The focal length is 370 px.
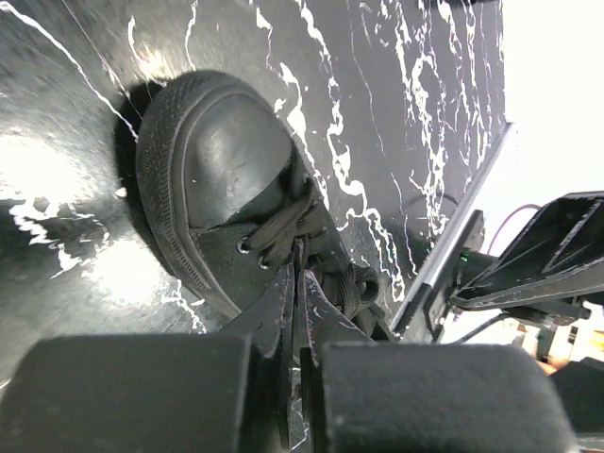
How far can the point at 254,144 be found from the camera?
163 mm

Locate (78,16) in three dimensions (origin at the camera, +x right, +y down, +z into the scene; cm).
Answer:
(-8.8, -8.3, 14.2)

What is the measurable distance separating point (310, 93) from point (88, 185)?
15.1cm

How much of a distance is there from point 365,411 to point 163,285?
0.176 m

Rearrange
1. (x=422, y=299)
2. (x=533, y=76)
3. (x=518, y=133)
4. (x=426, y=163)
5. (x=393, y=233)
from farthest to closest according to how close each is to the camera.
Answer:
(x=518, y=133)
(x=533, y=76)
(x=422, y=299)
(x=426, y=163)
(x=393, y=233)

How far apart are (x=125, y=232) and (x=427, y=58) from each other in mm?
324

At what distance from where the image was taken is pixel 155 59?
167 millimetres

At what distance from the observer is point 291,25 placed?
22.3 cm

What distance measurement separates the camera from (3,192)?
135 mm

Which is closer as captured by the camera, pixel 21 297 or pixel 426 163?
pixel 21 297

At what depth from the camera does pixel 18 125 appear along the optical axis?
0.441 ft

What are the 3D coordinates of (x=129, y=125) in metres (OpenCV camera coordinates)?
(-0.078, -0.047, 0.164)

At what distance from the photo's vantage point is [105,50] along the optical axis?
151mm

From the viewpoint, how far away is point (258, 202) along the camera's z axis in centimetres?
17.2

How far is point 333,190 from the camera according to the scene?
0.284m

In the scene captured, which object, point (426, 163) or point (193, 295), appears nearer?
point (193, 295)

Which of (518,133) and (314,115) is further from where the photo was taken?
(518,133)

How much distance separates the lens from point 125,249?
0.566 ft

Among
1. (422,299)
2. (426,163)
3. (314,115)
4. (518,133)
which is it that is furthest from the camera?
(518,133)

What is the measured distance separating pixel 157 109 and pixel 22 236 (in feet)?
0.237

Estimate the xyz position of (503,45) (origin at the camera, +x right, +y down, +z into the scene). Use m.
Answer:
(0.285, -0.262, 0.518)

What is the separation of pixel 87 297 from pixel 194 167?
0.078 metres
